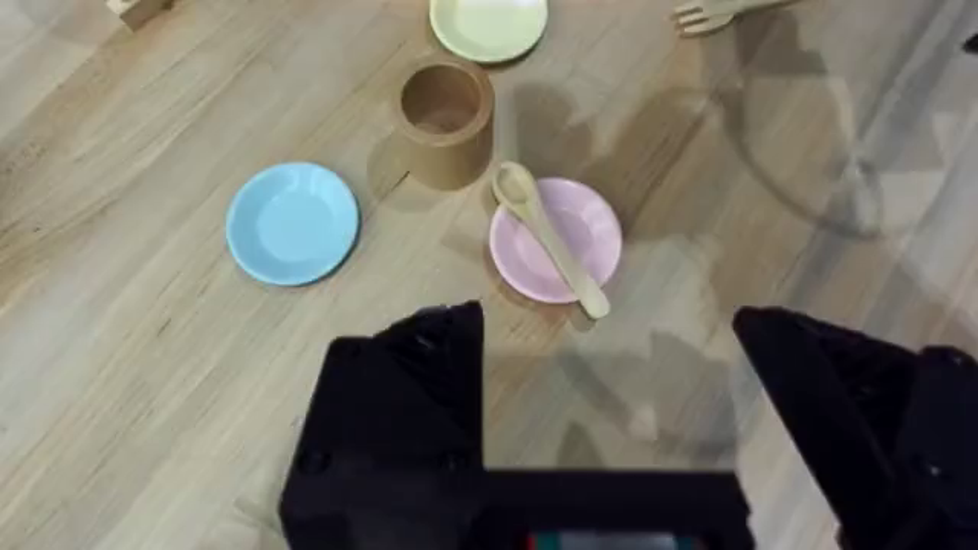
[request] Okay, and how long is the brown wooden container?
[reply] 3 inches
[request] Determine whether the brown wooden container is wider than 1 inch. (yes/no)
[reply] yes
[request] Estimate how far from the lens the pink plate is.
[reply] 13 inches
